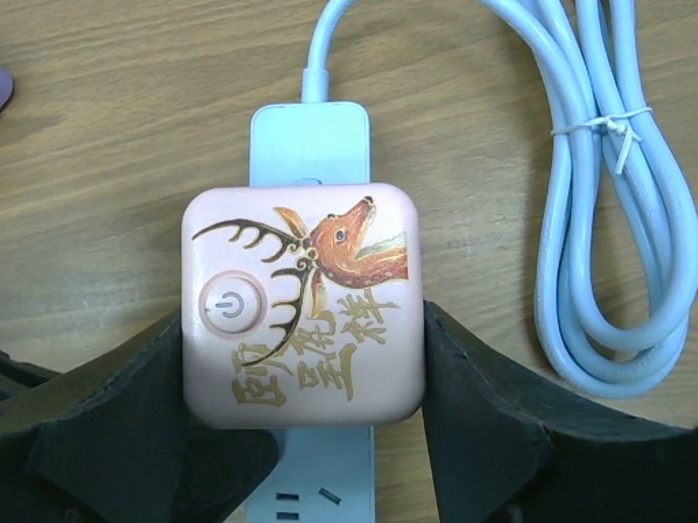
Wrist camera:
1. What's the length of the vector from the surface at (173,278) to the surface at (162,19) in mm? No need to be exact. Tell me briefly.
Best guess: 114 mm.
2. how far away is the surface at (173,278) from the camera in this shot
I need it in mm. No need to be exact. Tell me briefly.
218 mm from the camera.
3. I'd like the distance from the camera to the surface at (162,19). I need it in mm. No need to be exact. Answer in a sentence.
I'd say 230 mm.
